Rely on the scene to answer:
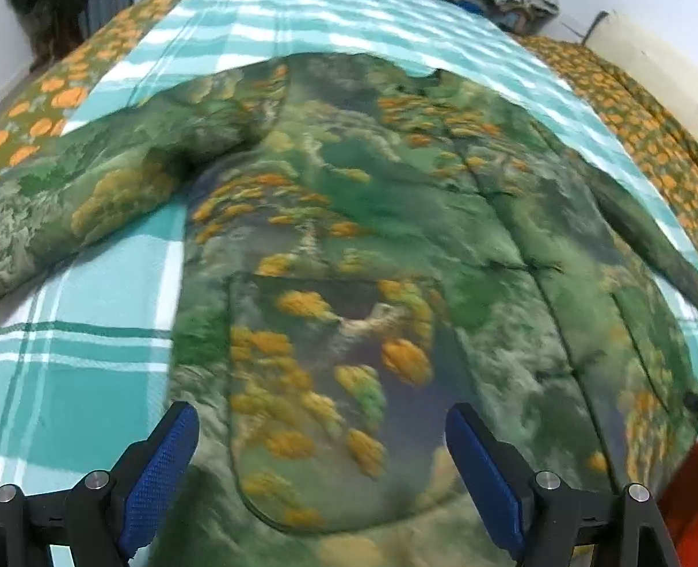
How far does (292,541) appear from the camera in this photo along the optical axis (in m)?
0.120

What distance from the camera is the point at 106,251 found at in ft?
0.708

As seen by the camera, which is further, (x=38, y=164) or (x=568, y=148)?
(x=568, y=148)

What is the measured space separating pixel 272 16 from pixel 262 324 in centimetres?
70.3

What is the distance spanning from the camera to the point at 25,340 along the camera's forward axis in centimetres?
15.9

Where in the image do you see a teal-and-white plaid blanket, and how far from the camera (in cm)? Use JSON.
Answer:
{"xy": [52, 368], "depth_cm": 15.8}

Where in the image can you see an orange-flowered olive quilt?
[667,160]

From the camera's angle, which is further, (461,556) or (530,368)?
(530,368)

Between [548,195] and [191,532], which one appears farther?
[548,195]

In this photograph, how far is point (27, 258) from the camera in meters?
0.169

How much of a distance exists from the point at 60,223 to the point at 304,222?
0.177 meters

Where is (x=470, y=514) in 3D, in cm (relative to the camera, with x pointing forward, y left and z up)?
(14.8, -6.6, -11.7)

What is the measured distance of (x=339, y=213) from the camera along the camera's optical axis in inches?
10.33

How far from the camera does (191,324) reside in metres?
0.180

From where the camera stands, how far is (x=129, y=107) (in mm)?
281

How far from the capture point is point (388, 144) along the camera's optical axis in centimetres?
34.0

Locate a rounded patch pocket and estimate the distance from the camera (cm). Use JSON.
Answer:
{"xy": [334, 390], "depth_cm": 17.4}

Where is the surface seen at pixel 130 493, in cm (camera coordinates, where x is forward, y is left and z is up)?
(5.8, 4.9, -4.7)

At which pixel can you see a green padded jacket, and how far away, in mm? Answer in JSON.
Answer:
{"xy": [380, 252], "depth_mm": 244}

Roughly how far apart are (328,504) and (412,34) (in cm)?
91.9

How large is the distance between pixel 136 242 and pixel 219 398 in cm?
14.6
